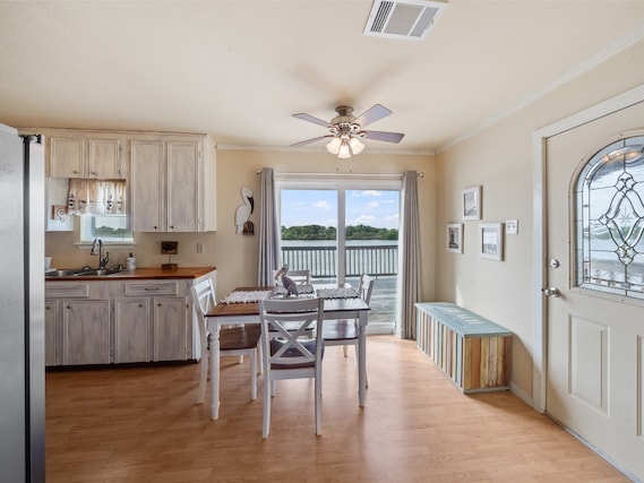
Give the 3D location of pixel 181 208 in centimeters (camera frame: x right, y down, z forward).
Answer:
(-160, -38, 357)

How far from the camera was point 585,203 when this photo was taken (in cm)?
194

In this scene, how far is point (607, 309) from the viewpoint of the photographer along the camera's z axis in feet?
5.91

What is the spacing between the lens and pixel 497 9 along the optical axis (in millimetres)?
1511

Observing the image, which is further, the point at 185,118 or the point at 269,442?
the point at 185,118

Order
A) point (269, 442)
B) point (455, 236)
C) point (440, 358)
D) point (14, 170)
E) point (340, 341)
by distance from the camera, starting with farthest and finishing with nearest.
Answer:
point (455, 236), point (440, 358), point (340, 341), point (269, 442), point (14, 170)

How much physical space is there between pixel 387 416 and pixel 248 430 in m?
1.03

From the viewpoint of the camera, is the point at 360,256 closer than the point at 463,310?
No

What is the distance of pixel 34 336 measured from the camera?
111cm

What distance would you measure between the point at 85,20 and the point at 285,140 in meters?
2.21

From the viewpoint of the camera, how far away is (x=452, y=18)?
159 centimetres

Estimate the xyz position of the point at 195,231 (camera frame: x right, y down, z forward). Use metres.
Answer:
(-1.46, -0.12, 3.61)

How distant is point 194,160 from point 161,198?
0.57 metres

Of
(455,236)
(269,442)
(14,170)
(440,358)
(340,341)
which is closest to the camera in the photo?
(14,170)

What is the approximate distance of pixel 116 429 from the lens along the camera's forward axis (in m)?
2.26

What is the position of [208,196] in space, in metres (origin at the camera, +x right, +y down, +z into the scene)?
(-1.35, -0.54, 3.73)

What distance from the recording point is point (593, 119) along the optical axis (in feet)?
6.06

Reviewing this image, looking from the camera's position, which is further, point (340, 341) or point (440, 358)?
point (440, 358)

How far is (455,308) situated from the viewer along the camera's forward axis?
11.2ft

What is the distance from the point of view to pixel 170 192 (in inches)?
140

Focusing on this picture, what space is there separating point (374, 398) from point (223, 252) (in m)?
2.50

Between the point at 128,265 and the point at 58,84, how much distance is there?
196 cm

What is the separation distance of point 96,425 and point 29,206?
6.63ft
